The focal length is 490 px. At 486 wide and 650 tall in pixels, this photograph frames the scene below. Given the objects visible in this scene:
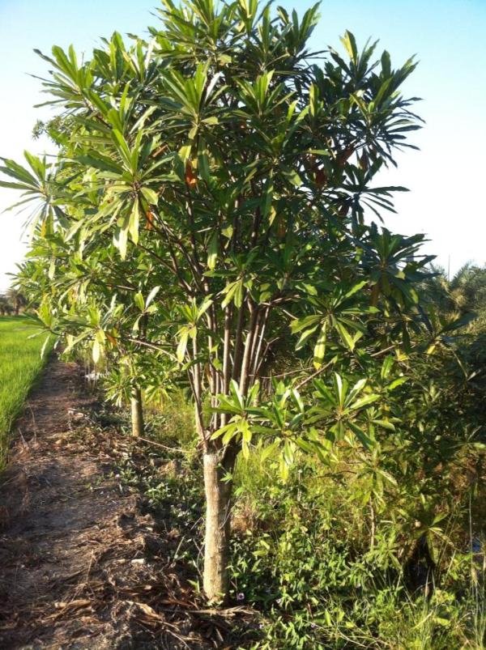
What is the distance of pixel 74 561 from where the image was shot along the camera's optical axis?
11.0 ft

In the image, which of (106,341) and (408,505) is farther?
(408,505)

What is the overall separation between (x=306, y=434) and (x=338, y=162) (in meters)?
1.45

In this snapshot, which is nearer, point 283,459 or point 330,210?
point 283,459

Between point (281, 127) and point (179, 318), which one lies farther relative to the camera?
point (179, 318)

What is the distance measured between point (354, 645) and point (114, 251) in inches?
113

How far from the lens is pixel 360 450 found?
3.74m

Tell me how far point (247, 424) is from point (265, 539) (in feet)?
6.90

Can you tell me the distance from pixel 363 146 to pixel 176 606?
2936mm

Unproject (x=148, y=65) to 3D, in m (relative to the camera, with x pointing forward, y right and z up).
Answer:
(2.50, -0.48, 1.33)

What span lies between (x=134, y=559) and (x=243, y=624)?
2.77 feet

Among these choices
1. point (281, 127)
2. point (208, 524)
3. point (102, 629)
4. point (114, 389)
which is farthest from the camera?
point (114, 389)

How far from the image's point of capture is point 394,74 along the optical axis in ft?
8.42

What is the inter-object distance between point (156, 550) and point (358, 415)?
1849 millimetres

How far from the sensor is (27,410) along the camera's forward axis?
7297mm

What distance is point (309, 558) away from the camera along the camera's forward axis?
353 cm

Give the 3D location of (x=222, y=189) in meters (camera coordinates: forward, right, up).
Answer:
(2.56, -0.11, 0.71)

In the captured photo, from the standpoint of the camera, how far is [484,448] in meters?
3.14

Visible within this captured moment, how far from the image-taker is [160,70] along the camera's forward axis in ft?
7.03

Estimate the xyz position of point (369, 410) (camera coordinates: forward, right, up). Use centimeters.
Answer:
(271, 70, -47)

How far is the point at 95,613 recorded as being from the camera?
2.77m

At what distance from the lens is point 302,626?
10.2 ft

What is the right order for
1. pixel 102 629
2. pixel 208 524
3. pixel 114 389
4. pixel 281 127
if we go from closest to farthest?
pixel 281 127, pixel 102 629, pixel 208 524, pixel 114 389
